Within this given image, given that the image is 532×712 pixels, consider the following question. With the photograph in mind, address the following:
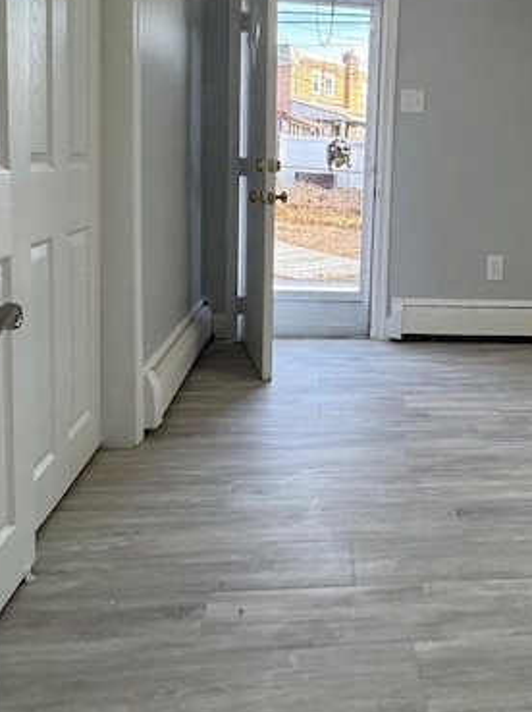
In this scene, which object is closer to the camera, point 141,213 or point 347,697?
point 347,697

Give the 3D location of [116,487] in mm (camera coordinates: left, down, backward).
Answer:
(401, 348, -2108)

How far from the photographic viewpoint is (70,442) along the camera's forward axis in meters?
2.05

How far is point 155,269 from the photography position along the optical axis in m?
2.50

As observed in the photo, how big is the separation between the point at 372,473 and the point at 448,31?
2.42 metres

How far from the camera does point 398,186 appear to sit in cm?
336

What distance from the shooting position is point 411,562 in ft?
5.49

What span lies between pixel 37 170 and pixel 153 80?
872mm

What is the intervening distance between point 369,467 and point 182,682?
0.93 meters

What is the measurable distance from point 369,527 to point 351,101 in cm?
249

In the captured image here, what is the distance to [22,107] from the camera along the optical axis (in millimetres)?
1451

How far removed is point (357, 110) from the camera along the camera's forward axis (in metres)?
3.44

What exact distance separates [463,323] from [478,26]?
5.48ft

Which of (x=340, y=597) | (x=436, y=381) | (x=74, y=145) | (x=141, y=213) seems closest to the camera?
(x=340, y=597)

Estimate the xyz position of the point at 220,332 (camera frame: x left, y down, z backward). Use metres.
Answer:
(0.21, -0.17, -3.70)

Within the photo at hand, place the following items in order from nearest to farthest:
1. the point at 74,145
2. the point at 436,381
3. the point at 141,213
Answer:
the point at 74,145 < the point at 141,213 < the point at 436,381

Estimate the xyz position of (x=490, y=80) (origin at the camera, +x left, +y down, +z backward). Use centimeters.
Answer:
(-123, -153, -315)

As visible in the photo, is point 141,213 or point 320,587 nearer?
point 320,587

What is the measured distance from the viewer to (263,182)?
2.73 metres

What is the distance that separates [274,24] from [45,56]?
1183mm

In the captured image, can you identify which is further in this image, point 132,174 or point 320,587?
point 132,174

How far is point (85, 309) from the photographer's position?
207 centimetres

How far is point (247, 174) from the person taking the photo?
3.05 meters
